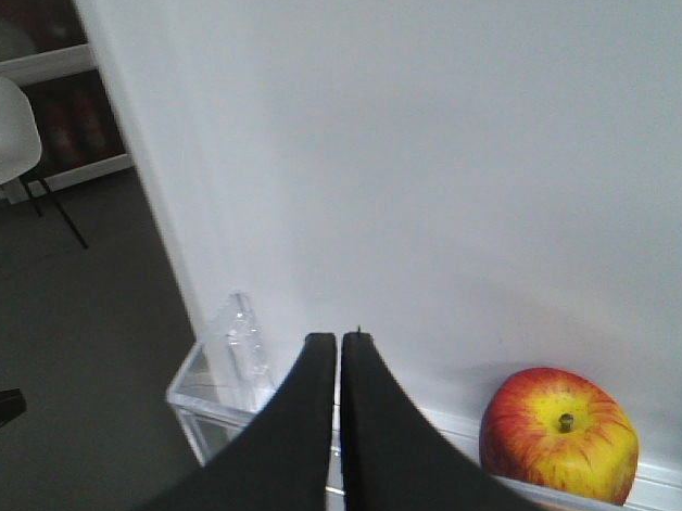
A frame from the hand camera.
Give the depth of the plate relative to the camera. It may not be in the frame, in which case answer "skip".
skip
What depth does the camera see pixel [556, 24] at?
19.4 cm
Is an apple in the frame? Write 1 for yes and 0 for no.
1
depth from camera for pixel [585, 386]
27.2 cm
